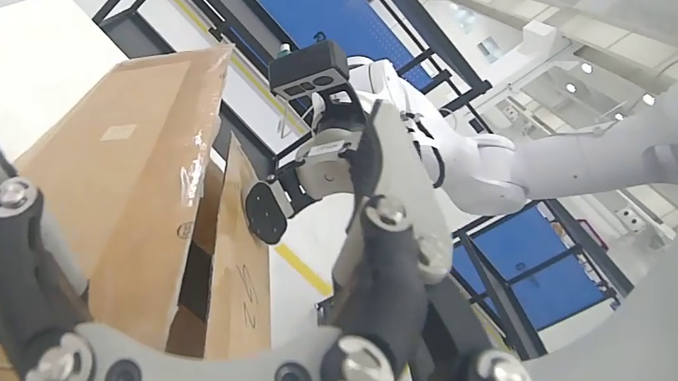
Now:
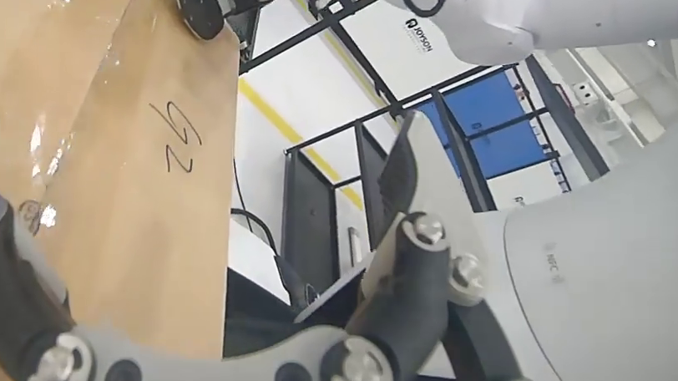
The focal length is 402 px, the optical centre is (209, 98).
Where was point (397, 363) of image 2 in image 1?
on the gripper
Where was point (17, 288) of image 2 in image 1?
on the gripper
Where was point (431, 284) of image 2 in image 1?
on the gripper
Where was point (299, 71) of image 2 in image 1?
[325, 214]
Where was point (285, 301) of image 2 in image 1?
out of view
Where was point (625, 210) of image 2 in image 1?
[627, 349]
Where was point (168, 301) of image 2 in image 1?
out of view
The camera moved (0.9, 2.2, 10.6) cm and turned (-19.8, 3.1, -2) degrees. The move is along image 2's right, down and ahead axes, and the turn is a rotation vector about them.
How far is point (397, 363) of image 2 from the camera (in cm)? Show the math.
In image 1: it moves with the camera, so can't triangulate
Depth ≈ 5.8 cm
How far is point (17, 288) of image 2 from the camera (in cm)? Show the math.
In image 1: it moves with the camera, so can't triangulate
Depth ≈ 6.7 cm
